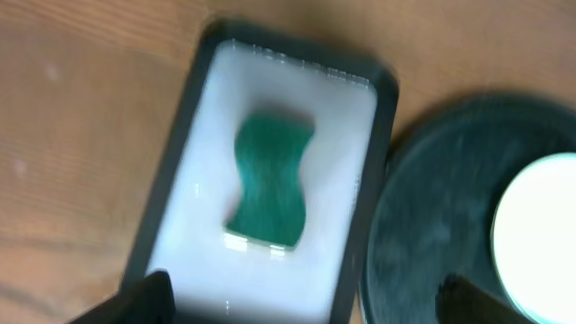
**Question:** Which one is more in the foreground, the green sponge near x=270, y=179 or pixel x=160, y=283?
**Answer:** Pixel x=160, y=283, I think.

